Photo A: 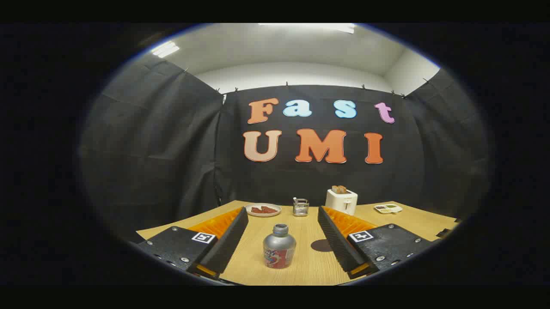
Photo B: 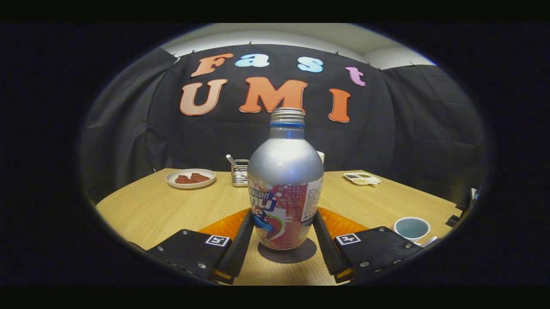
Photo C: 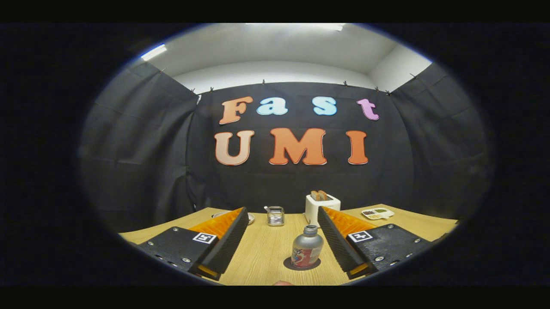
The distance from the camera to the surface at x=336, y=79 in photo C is 105.4 cm.
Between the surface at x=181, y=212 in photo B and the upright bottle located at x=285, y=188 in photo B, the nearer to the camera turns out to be the upright bottle located at x=285, y=188 in photo B.
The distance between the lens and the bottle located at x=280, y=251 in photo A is 19.3 cm.
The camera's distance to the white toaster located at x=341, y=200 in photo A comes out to 53.5 cm.
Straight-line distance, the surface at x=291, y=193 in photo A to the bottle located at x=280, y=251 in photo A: 71.8 cm.
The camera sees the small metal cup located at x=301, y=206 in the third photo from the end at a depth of 61.2 cm.
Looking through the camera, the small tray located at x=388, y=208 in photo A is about 57.6 cm away.
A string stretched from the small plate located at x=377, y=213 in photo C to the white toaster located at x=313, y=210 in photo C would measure 38.1 cm.
